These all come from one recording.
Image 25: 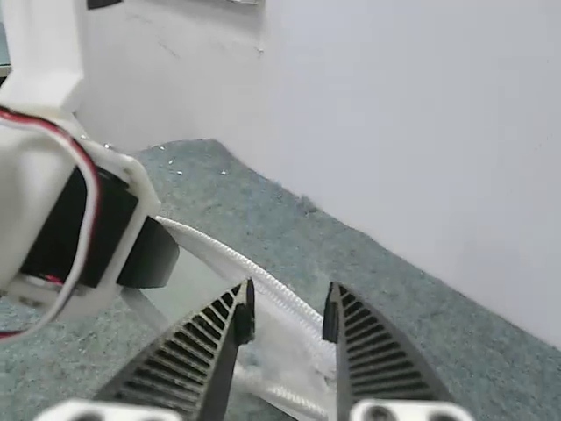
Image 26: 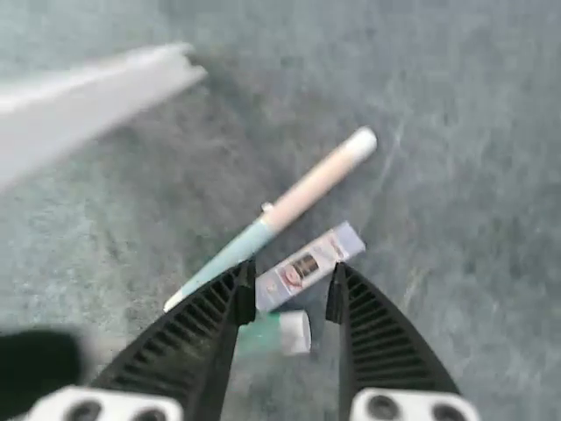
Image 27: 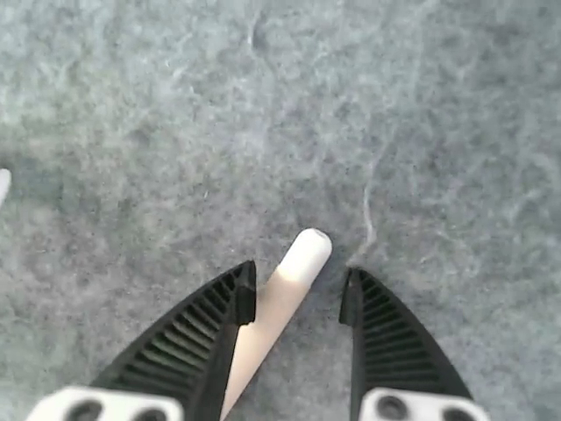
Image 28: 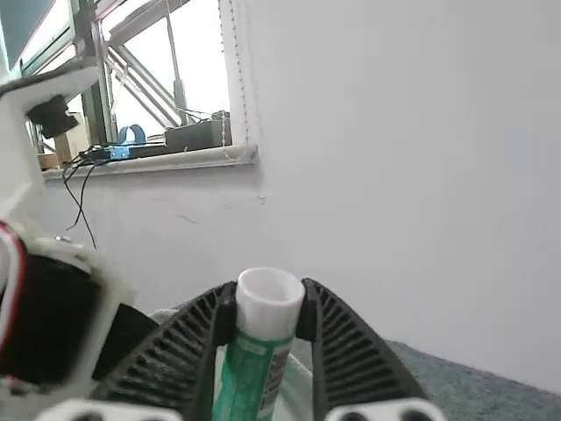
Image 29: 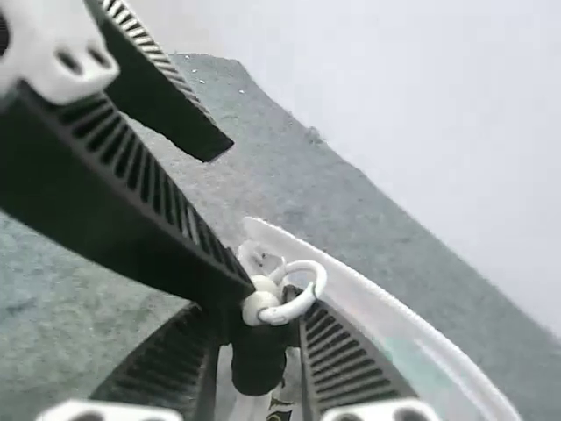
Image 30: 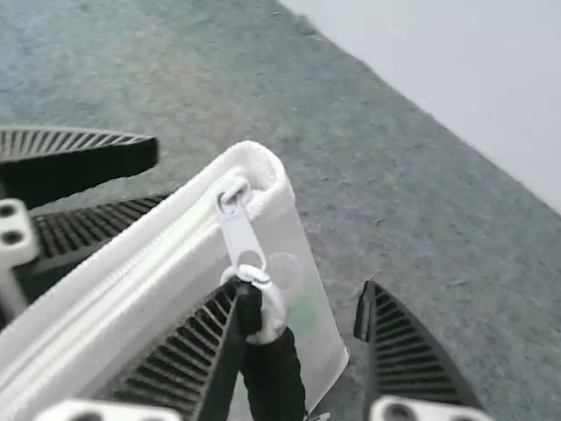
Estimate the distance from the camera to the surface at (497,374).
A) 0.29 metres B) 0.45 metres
A
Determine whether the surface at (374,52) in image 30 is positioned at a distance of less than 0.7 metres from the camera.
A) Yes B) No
A
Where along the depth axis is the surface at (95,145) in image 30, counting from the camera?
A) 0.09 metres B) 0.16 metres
B
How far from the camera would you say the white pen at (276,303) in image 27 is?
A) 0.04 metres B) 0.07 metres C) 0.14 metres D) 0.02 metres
C
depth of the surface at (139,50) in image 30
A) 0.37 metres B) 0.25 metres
A
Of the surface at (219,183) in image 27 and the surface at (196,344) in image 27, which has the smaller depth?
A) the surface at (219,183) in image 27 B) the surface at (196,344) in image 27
B
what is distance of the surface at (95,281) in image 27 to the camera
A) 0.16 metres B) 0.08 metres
A
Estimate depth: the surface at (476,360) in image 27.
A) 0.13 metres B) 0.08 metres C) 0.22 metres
A
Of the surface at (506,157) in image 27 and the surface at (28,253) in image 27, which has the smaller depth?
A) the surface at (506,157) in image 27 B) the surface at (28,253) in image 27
A
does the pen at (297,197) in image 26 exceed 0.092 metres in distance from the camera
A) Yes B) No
A
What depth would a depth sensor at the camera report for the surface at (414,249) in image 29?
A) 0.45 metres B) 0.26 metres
A
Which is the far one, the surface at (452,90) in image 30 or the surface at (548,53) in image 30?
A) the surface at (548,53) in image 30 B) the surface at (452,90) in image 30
B
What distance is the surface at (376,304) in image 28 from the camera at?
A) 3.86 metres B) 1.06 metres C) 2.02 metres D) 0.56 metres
D
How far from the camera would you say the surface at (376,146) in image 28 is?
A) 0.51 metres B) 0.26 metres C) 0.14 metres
A
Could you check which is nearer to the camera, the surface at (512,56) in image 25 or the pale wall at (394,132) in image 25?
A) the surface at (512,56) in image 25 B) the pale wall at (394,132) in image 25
A
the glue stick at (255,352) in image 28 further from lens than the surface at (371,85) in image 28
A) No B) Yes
A
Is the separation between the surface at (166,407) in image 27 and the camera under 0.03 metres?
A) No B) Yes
A
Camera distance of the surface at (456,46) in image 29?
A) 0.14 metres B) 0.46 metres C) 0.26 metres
B
